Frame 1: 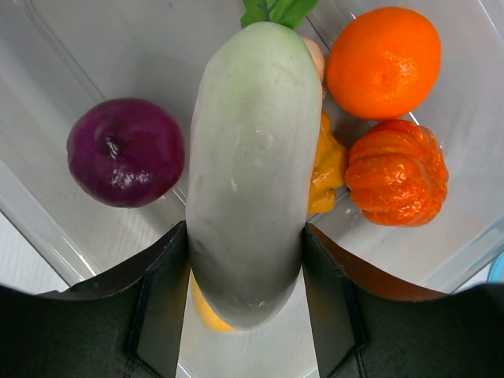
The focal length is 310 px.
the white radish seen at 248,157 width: 0.051 m
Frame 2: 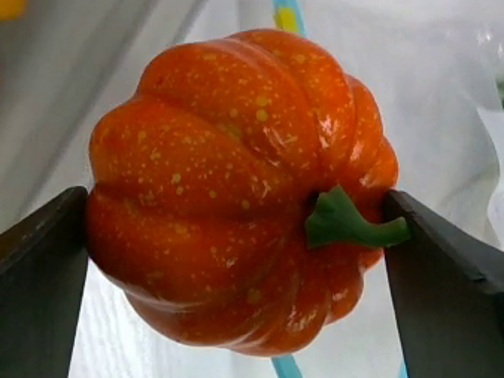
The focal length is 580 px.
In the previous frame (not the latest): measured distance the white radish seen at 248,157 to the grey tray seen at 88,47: 0.218 m
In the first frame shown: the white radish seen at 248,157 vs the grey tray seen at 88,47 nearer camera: the white radish
